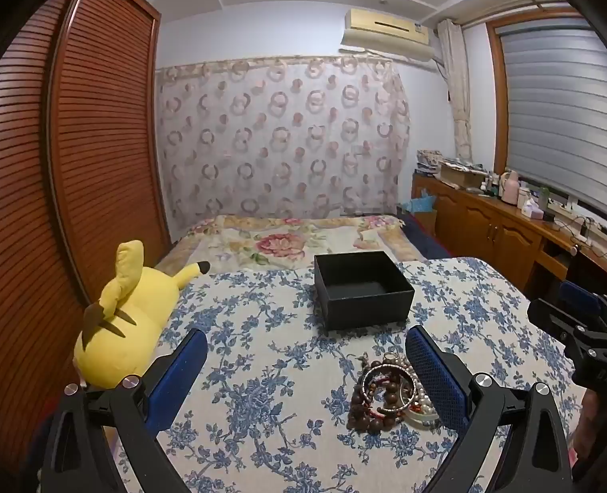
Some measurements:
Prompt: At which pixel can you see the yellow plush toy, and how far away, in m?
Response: (x=122, y=319), 0.5 m

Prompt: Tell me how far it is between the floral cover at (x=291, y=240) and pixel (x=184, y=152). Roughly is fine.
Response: It's about 1.4 m.

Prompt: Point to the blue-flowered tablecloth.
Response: (x=266, y=388)

